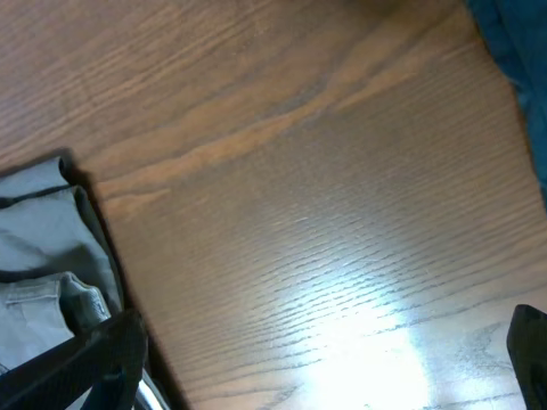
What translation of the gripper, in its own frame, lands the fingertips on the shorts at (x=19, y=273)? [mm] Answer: 264 mm to the left, 116 mm down and 189 mm forward.
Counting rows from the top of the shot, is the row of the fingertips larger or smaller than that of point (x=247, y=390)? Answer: Smaller.
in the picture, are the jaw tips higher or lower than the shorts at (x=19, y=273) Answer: Lower.
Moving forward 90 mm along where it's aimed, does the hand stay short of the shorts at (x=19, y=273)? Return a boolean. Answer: True
